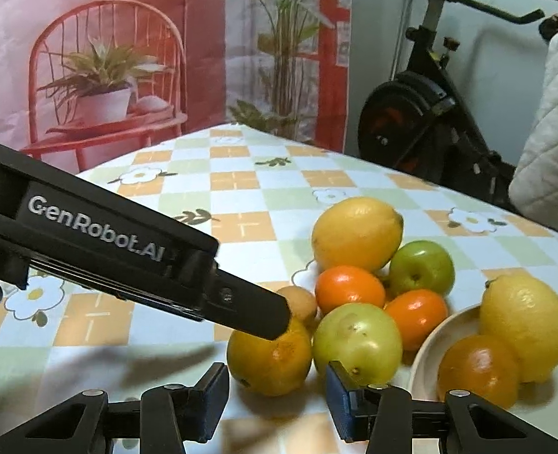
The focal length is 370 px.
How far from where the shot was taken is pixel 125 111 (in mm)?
892

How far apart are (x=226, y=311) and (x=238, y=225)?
0.695 ft

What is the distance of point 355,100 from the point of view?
152.0 cm

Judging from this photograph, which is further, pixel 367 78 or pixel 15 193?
pixel 367 78

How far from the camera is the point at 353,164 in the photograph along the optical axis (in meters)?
0.493

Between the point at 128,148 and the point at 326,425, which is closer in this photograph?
the point at 326,425

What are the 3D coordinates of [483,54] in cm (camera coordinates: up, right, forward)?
(68.2, 75.5, 114.7)

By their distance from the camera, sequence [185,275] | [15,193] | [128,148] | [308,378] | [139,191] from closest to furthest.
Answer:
[15,193]
[185,275]
[308,378]
[139,191]
[128,148]

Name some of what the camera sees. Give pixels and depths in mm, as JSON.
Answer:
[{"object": "exercise bike", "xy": [433, 109], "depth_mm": 1078}, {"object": "apple", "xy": [356, 343], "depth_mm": 165}]

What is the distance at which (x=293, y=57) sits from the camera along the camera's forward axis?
1012mm

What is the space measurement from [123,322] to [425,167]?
1.170 metres

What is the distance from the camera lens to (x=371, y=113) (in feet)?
4.532

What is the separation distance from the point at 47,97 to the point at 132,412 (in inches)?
37.87

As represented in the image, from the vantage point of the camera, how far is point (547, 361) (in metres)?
0.151

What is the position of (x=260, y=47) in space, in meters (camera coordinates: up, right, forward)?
(0.507, -0.052, 0.961)

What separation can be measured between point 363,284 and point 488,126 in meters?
1.305

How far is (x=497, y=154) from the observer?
0.786 meters

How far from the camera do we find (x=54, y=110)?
0.795 metres
